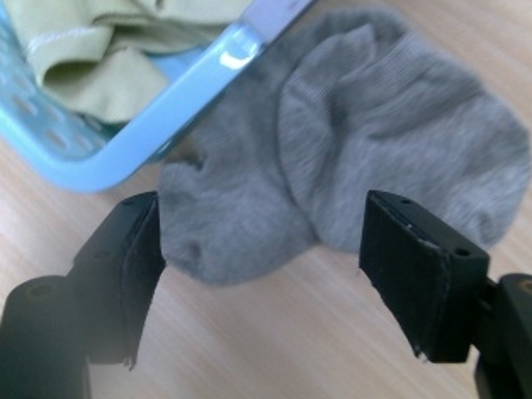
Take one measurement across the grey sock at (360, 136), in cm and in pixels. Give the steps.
Physical size ≈ 15.2 cm
Endpoints: (165, 164), (513, 115)
Apparent size = √((513 − 165)² + (164 − 115)²) = 351 px
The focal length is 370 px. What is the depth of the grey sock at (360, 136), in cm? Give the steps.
Distance from the camera = focal length × physical size ÷ apparent size = 370 × 15.2 ÷ 351 = 16.0 cm
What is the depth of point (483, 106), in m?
0.15
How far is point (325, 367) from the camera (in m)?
0.18
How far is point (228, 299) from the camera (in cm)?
18.4
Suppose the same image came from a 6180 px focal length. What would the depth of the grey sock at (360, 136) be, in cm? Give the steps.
Distance from the camera = focal length × physical size ÷ apparent size = 6180 × 15.2 ÷ 351 = 267.6 cm
